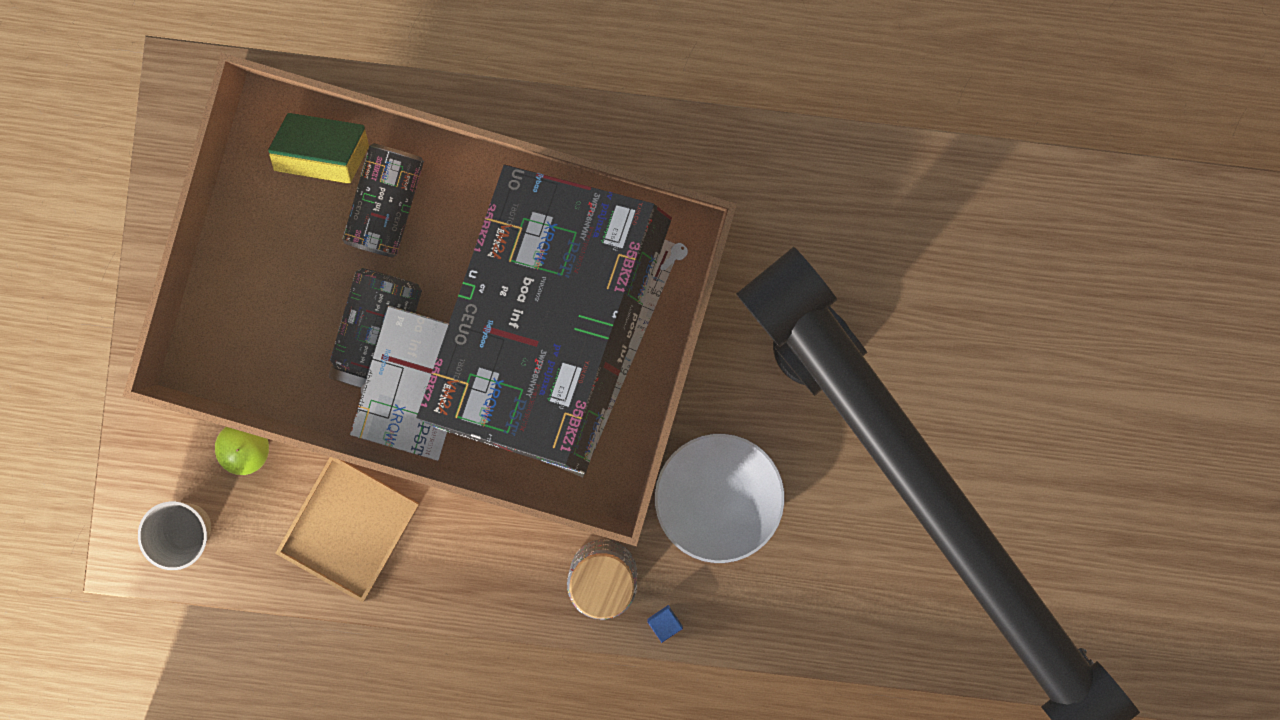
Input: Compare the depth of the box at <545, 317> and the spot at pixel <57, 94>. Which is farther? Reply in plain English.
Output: Of the box at <545, 317> and the spot at pixel <57, 94>, the camera is farther from the spot at pixel <57, 94>.
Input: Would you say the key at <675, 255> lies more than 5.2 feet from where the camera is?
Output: yes
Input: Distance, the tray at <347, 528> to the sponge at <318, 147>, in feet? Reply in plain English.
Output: Between the tray at <347, 528> and the sponge at <318, 147>, the distance is 1.5 feet.
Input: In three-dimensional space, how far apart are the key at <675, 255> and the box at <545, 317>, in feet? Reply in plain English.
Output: Between the key at <675, 255> and the box at <545, 317>, the distance is 0.9 feet.
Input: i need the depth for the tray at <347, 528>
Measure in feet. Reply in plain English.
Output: In camera coordinates, the tray at <347, 528> has a depth of 10.5 feet.
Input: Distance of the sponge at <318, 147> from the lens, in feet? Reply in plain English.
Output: From where the picture was taken, the sponge at <318, 147> is about 10.2 feet away.
